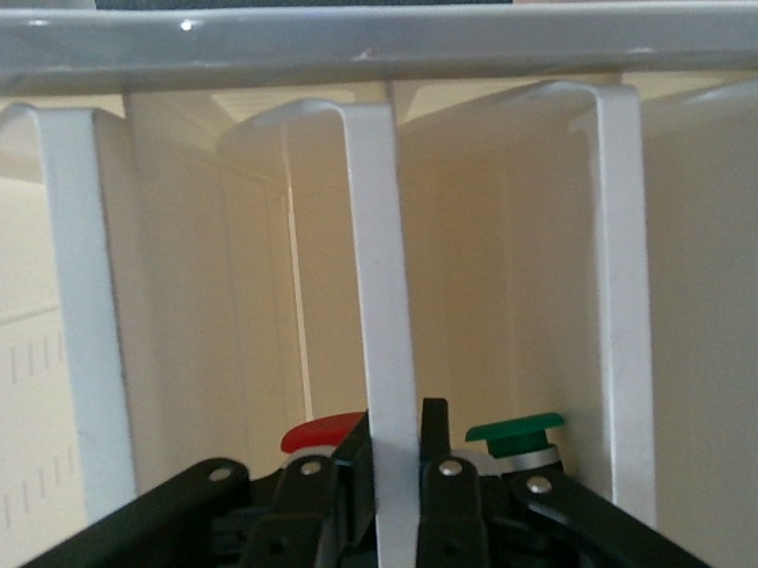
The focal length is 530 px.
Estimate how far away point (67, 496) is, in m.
0.226
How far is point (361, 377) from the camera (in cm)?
30.0
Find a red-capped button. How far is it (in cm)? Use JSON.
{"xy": [327, 431], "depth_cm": 17.6}
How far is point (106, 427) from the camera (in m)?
0.120
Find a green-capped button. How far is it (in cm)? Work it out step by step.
Position in the image: (510, 438)
Edge pixels: (513, 419), (519, 453)
Apparent span = sqrt((519 - 513)^2 + (453 - 419)^2) = 35 px
Real span: about 1.2 cm
Depth = focal length * real span / apparent span = 530 * 1.2 / 35 = 18.2 cm
